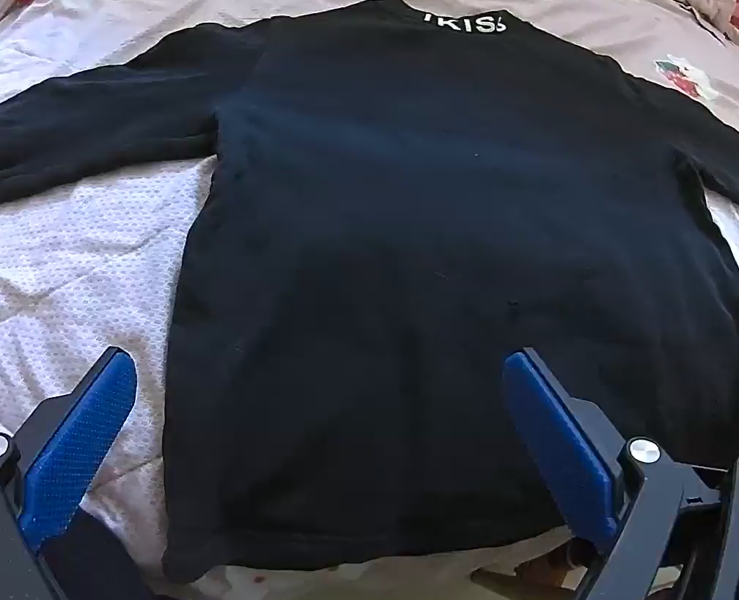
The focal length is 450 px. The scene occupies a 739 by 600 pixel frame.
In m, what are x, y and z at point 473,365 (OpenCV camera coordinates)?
(0.055, 0.035, 0.234)

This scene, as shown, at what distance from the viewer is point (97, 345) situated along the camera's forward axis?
21.3cm

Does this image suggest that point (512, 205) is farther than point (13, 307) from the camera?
Yes

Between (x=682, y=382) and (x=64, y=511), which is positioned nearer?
(x=64, y=511)

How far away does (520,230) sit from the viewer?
273 mm

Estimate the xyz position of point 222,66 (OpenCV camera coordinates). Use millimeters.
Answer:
(-115, -184, 309)

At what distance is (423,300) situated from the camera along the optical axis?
242mm

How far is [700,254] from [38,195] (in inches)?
20.01

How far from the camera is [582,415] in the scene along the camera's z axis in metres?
0.089

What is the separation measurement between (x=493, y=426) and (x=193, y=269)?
0.179m

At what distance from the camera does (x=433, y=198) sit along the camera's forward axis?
274mm

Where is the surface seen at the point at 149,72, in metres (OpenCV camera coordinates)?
(-0.180, -0.186, 0.306)

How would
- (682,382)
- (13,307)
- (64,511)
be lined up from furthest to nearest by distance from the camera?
(682,382) > (13,307) > (64,511)

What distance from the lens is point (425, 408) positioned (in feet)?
0.739

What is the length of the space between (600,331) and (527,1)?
1.371ft

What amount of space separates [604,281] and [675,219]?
0.120 m

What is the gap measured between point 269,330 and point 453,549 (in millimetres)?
162

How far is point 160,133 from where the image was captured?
0.274 m

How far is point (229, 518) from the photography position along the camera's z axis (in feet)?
0.647

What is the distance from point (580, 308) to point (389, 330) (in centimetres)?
12.1

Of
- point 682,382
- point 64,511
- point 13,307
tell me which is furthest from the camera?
point 682,382

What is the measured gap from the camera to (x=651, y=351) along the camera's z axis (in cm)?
25.3

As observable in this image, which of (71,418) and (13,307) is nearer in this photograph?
(71,418)
